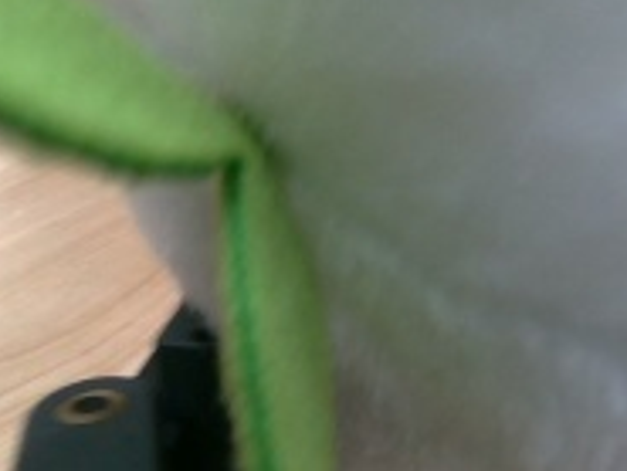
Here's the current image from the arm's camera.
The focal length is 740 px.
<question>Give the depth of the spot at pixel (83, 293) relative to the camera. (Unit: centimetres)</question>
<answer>23.0 centimetres</answer>
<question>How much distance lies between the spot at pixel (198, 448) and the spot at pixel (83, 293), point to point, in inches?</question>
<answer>6.3 inches</answer>
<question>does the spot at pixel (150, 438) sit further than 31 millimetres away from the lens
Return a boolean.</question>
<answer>true</answer>
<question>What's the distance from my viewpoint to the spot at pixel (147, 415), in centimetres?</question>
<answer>7.3 centimetres</answer>
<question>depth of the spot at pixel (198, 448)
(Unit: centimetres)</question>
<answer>8.0 centimetres</answer>
